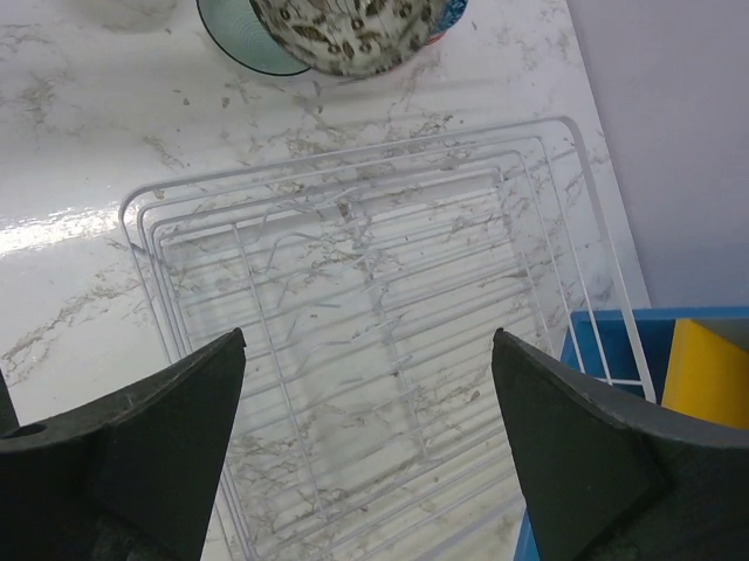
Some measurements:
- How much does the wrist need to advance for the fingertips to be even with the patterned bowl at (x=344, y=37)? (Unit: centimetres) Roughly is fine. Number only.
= 23
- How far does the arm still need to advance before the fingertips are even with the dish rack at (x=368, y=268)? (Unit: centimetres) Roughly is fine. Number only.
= 22
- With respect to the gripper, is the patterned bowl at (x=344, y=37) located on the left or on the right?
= left
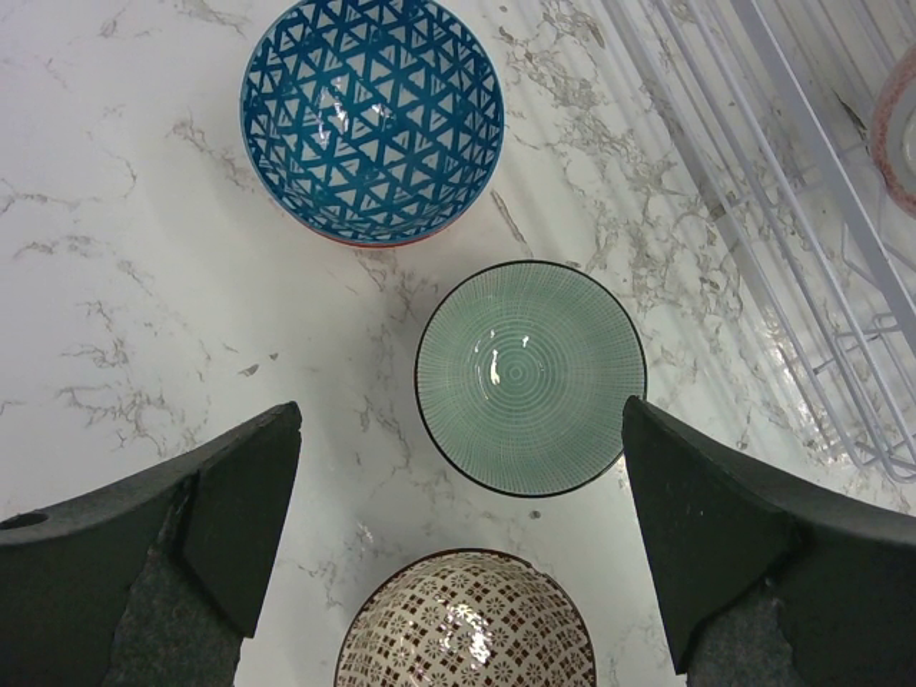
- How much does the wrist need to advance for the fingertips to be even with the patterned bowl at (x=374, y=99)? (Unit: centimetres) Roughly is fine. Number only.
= 21
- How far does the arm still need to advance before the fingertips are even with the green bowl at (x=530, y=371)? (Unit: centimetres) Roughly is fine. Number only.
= 11
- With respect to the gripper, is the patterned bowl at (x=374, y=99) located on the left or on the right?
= left
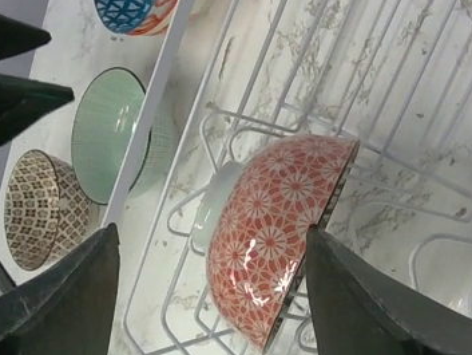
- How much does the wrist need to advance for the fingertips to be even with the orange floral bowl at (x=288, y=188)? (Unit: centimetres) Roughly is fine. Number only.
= 6
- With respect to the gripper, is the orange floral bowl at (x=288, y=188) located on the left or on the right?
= right
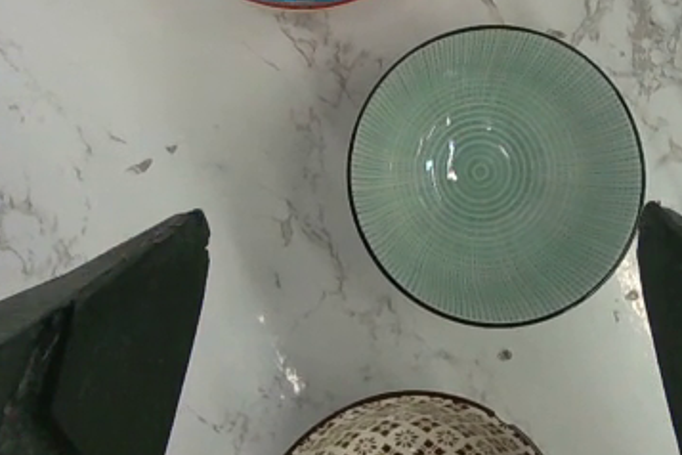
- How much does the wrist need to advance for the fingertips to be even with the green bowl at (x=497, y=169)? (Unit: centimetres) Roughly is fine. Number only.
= 11
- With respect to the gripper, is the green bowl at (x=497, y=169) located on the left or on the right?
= right
